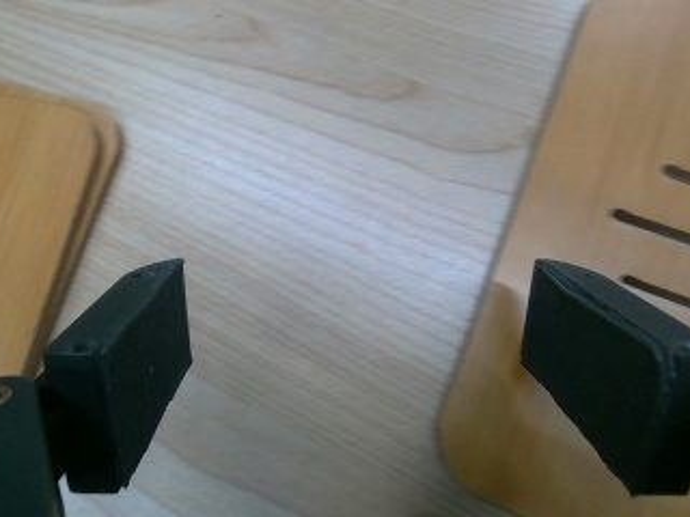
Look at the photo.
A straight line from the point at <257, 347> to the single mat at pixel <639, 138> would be 110 mm long.
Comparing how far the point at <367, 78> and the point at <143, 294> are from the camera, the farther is the point at <367, 78>.
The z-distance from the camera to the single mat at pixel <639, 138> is 122 mm.
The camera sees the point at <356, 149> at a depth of 127 mm.
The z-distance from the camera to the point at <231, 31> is 136 mm.
